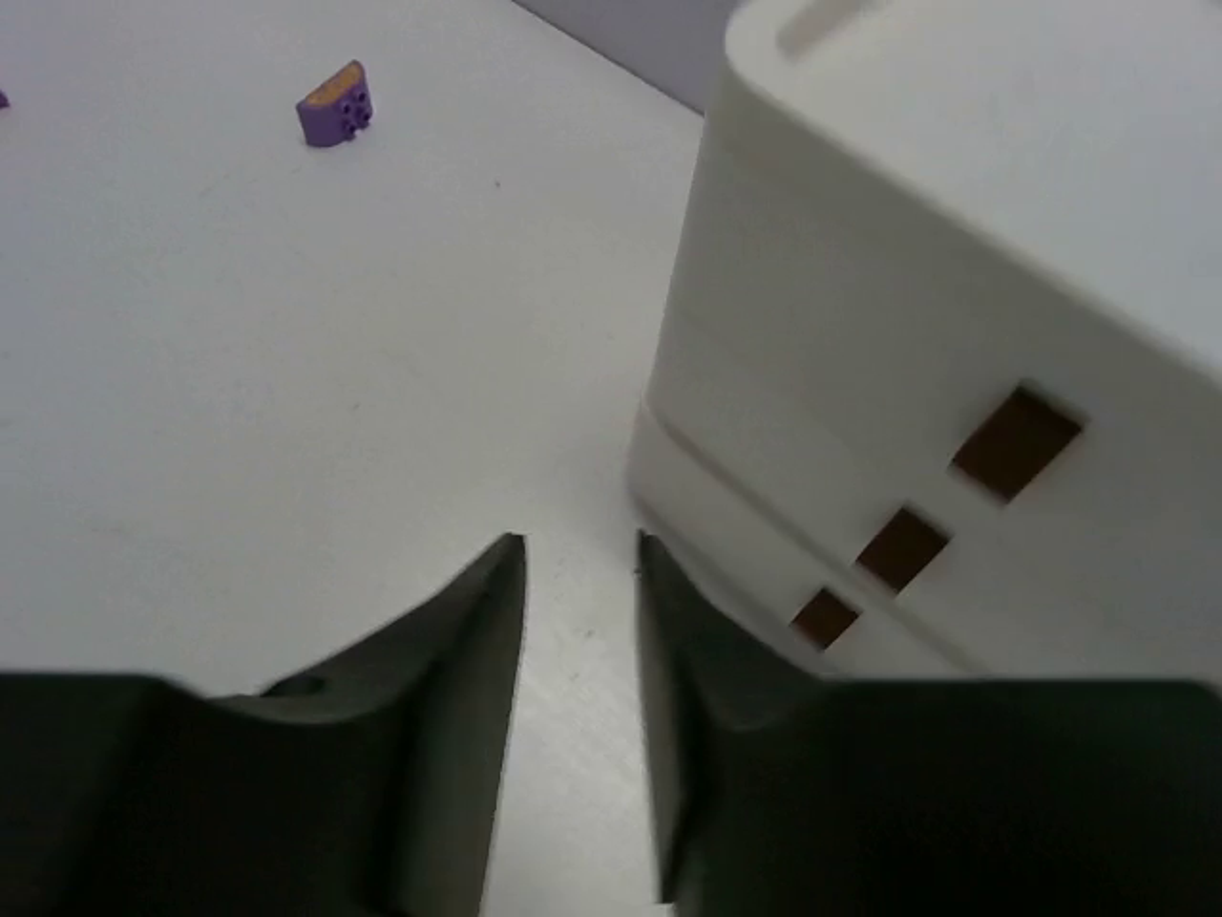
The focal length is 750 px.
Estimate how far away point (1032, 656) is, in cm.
27.1
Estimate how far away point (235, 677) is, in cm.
35.3
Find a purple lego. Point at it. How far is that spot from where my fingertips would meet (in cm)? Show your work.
Where the fingertips would meet: at (579, 553), depth ≈ 14.9 cm
Purple lego: at (337, 109), depth ≈ 51.6 cm
Ahead = object depth − fingertip depth = 51.6 − 14.9 = 36.7 cm
Right of the fingertips ≈ -18.5 cm
Down from the fingertips ≈ -26.7 cm
Distance = √(ahead² + right² + down²) = √(36.7² + (-18.5)² + (-26.7)²) = 49.0 cm
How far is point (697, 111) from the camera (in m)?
0.579
